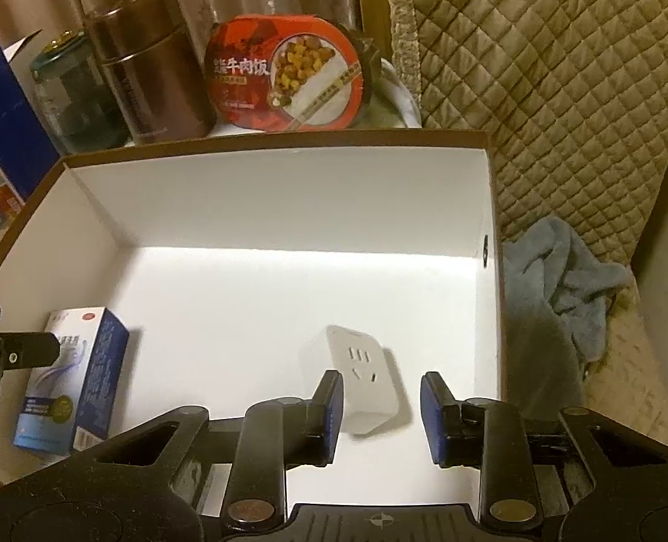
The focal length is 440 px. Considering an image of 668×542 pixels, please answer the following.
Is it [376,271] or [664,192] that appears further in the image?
[664,192]

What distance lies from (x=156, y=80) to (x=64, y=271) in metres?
0.229

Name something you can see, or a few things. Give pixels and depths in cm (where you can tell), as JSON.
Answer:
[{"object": "glass jar", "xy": [72, 101]}, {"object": "brown metal flask", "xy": [150, 65], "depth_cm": 41.6}, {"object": "white plug adapter", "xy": [362, 376], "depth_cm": 25.0}, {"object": "red beef-rice meal tub", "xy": [287, 71], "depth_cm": 42.2}, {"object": "quilted cover", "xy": [550, 71], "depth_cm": 45.1}]

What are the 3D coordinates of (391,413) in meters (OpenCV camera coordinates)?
(0.031, 0.081, 0.244)

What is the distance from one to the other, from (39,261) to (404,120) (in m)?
0.376

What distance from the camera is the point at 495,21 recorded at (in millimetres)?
415

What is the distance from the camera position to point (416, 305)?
315 millimetres

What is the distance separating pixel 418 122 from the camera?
45.1cm

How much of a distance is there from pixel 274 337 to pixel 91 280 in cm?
19.3

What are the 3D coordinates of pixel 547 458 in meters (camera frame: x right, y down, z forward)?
(0.042, 0.038, 0.077)

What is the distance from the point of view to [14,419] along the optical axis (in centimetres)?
27.3

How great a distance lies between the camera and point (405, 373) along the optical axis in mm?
285

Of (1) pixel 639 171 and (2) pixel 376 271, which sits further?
(1) pixel 639 171

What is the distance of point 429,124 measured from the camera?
19.93 inches

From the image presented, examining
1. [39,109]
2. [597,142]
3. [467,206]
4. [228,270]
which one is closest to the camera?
[467,206]

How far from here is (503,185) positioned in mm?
575

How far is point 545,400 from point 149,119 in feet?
1.866

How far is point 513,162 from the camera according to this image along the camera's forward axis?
54.9cm
